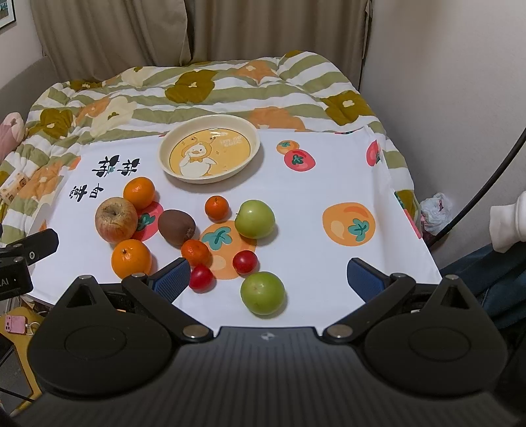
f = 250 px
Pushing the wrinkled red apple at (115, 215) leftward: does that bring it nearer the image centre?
no
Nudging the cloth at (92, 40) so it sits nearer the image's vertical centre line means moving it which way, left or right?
right
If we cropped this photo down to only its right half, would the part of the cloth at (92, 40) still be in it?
no
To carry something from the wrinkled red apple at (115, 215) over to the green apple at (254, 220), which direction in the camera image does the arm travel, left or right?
right
